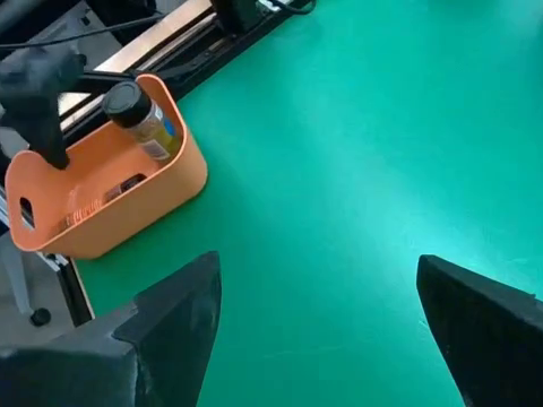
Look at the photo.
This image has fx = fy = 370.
(1) Let me know the depth of the spot at pixel (533, 46). (in cm) Answer in JSON.
Solution: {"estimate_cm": 37.9}
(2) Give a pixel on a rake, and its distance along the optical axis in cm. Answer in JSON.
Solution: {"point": null, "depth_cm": null}
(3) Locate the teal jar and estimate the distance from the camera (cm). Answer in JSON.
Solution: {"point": null, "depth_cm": null}
(4) Point to a dark-lidded jar. Answer in JSON.
Solution: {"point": [138, 113]}
(5) From the camera, how far is the spot at pixel (145, 254) (cm)? Answer in JSON.
Solution: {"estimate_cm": 42.4}
